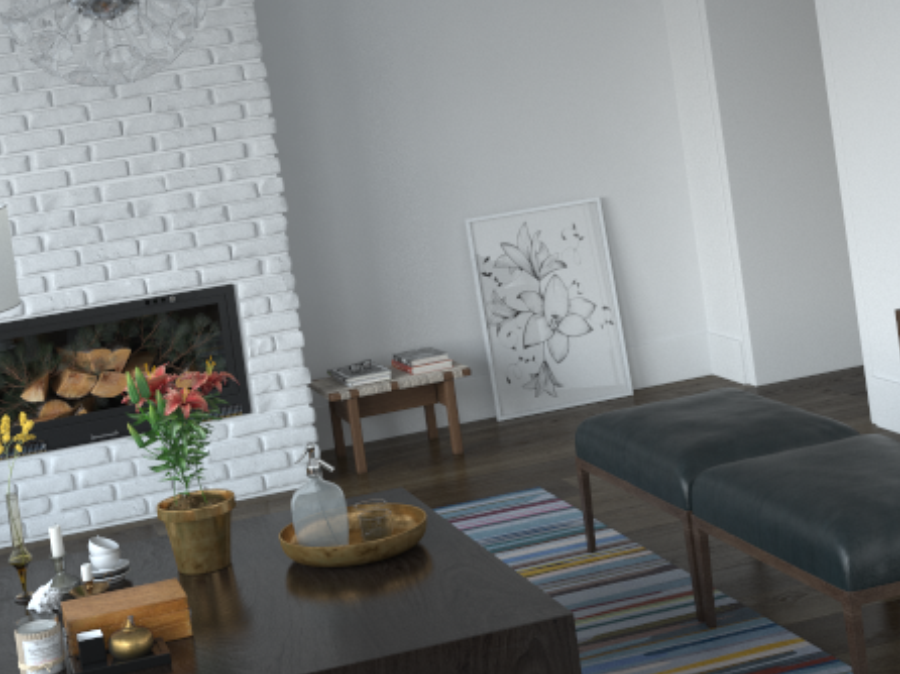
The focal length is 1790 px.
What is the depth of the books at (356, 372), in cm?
737.3
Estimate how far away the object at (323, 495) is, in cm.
462.2
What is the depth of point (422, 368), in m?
7.438
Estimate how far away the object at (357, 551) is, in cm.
460.8
